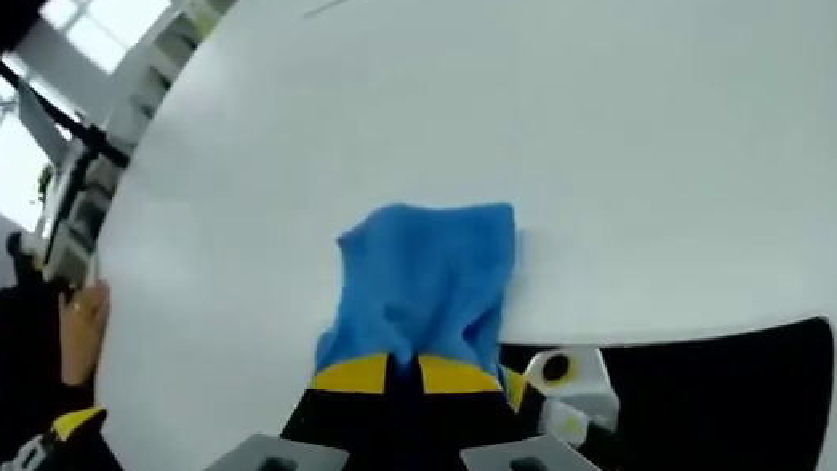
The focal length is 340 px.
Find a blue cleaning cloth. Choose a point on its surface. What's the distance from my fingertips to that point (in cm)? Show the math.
Where the fingertips would meet: pixel (412, 340), depth ≈ 12.8 cm
Blue cleaning cloth: pixel (426, 273), depth ≈ 11.3 cm
Forward = object depth − fingertip depth = 11.3 − 12.8 = -1.5 cm
Right of the fingertips ≈ 0.3 cm
Down from the fingertips ≈ -3.1 cm
Straight-line distance = √(forward² + right² + down²) = √((-1.5)² + 0.3² + (-3.1)²) = 3.5 cm
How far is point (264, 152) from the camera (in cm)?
27.3
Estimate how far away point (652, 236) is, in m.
0.110
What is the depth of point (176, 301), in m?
0.245
